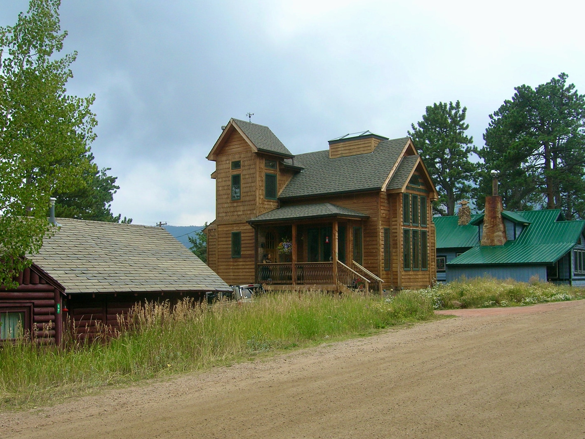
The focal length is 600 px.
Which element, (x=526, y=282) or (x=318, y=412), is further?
(x=526, y=282)

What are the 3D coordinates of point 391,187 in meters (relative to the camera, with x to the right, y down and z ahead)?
(4.46, -1.44, 27.27)

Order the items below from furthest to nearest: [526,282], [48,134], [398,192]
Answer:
1. [526,282]
2. [398,192]
3. [48,134]

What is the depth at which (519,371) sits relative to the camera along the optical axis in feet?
32.6

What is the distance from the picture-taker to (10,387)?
983 centimetres

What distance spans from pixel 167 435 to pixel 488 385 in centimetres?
481

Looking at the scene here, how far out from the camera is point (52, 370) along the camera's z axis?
34.8 feet

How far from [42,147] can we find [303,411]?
7.78 m

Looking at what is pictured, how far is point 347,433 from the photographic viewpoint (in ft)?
22.5

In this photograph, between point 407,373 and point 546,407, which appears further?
point 407,373

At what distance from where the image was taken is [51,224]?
12825 mm

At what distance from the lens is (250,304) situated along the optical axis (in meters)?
16.6

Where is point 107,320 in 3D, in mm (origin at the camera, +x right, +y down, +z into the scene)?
(-5269, 2877, 17216)

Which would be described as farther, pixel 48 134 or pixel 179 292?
pixel 179 292

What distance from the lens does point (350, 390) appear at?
8995 millimetres

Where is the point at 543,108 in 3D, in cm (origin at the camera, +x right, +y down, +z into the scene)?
(2043, -899, 4924)

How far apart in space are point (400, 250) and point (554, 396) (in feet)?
61.8

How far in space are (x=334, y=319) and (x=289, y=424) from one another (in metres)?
9.31

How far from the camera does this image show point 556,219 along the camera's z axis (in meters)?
37.0

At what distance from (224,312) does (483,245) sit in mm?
26293

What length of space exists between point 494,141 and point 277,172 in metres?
29.0

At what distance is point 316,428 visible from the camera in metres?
7.07

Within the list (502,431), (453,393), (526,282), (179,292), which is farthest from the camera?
(526,282)
